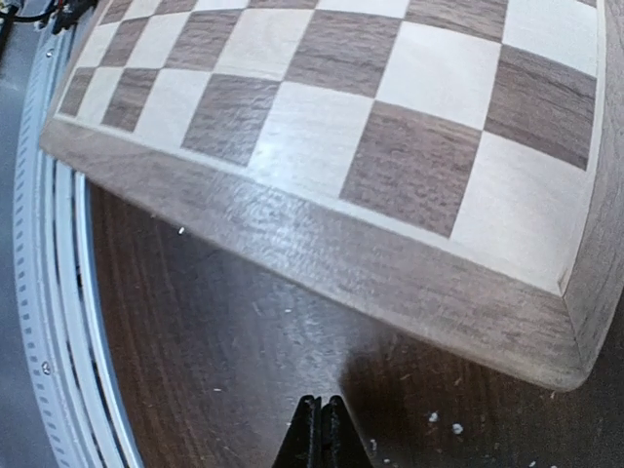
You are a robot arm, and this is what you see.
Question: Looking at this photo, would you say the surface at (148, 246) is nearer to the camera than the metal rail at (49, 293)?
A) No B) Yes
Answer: B

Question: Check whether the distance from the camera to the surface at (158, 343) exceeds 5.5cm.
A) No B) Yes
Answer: B

